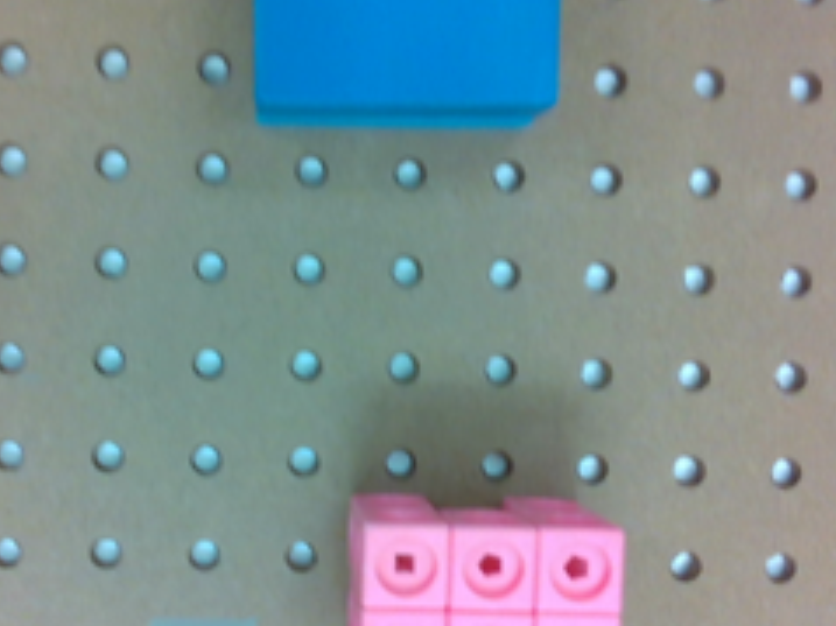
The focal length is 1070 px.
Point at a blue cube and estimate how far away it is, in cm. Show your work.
Location: (372, 40)
Edges: (257, 40), (557, 40)
Size in pixels = 557 - 257 = 300 px
Real size ≈ 6.8 cm
Distance = focal length · real size / size in pixels = 1070 · 6.8 / 300 = 24.3 cm
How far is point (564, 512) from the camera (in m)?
0.264
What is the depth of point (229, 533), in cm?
28.0
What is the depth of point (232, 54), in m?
0.274
